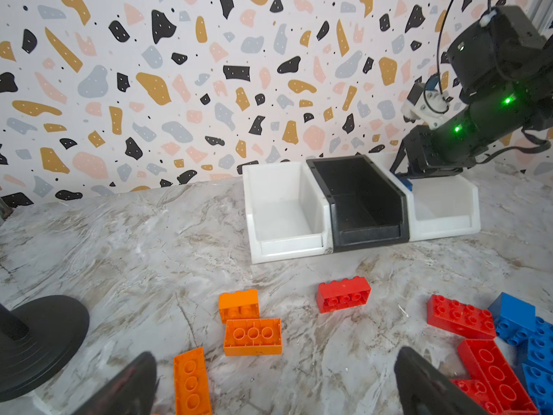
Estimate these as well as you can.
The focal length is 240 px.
Input: Once the picture is rotated 180 degrees, which would have the smaller top-origin y pixel value, the blue lego at (513, 313) or the blue brick at (542, 386)?
Output: the blue brick
Input: Cropping away the half of the image without the blue lego at (513, 313), which half would be kept, left or right?
Output: right
